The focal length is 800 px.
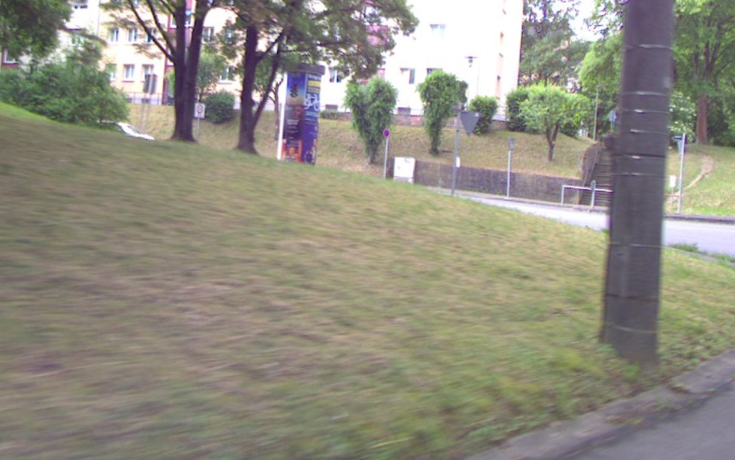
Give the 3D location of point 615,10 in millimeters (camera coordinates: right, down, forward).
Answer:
(17814, -15426, 60397)

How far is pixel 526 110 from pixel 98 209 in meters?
39.3

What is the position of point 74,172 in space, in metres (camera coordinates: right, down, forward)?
(-3.30, -0.61, 8.68)

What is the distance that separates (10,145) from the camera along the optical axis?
10.3m

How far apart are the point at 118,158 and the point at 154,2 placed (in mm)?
13546

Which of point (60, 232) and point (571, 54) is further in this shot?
point (571, 54)

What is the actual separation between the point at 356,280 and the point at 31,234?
2.43 metres

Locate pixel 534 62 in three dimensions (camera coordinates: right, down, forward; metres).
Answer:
(14.79, -14.57, 74.22)

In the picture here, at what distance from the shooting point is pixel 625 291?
601cm

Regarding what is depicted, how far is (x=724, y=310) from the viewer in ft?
26.2

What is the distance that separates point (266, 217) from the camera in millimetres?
8037

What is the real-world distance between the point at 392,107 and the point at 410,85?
8241 millimetres

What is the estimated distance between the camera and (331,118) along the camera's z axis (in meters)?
50.0

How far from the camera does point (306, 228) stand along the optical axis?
25.5ft

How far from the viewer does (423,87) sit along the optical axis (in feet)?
145

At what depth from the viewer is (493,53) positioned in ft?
166

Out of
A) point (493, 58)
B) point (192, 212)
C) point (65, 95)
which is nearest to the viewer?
point (192, 212)

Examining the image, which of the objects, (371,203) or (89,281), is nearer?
(89,281)

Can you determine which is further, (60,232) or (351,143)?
(351,143)

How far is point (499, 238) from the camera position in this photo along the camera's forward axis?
31.1ft

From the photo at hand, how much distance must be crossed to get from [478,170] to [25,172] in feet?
122

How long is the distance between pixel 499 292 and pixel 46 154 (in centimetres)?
621

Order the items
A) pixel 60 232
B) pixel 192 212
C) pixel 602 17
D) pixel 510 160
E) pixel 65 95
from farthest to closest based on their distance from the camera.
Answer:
pixel 602 17 → pixel 510 160 → pixel 65 95 → pixel 192 212 → pixel 60 232
